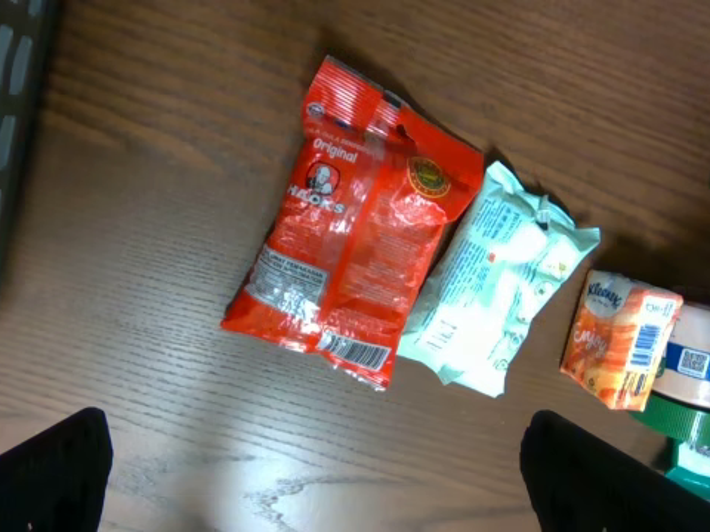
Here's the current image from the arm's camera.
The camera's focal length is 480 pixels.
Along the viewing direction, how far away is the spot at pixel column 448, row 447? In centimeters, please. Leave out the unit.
34.8

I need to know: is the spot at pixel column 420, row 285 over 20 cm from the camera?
yes

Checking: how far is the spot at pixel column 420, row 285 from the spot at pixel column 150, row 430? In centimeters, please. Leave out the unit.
20.2

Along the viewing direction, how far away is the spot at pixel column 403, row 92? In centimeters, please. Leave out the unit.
28.7

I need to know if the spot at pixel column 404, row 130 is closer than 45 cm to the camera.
yes

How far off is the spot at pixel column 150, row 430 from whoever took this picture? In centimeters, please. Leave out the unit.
30.9

